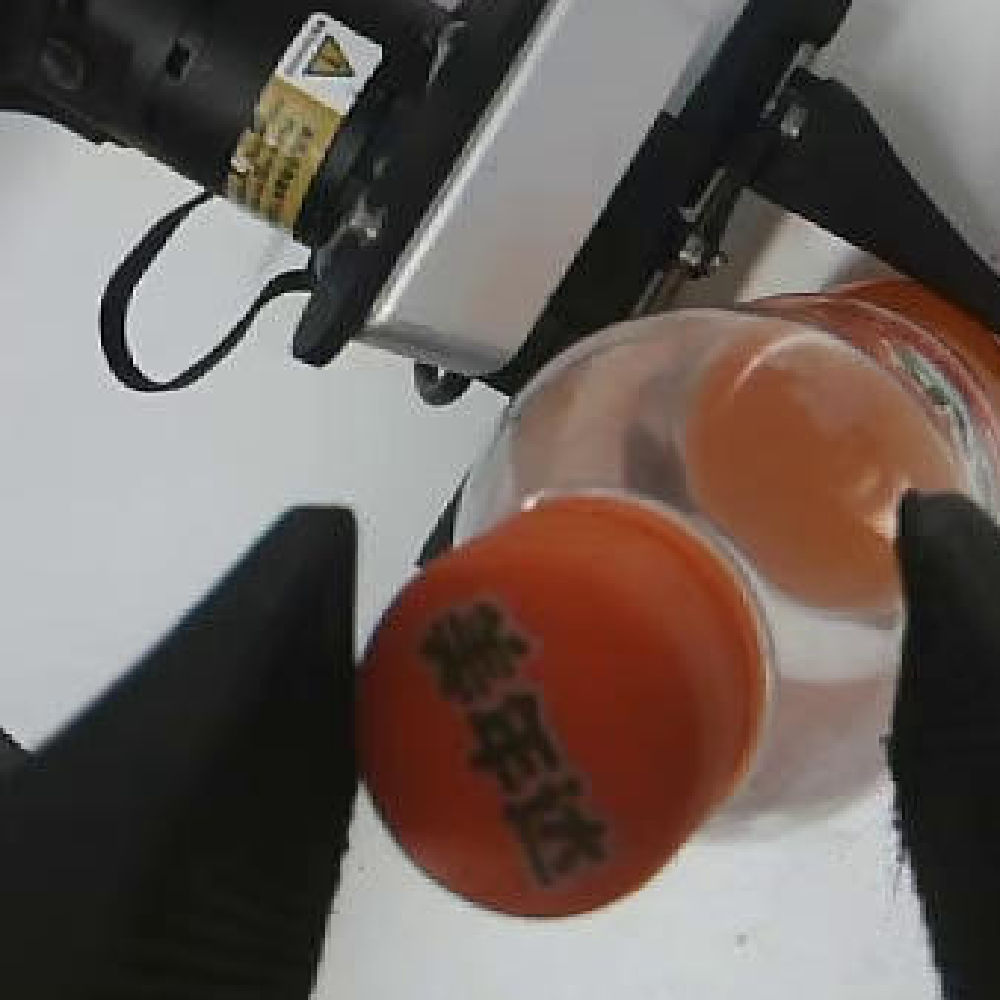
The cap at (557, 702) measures 33 millimetres across.
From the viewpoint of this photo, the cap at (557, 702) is 105 millimetres away.
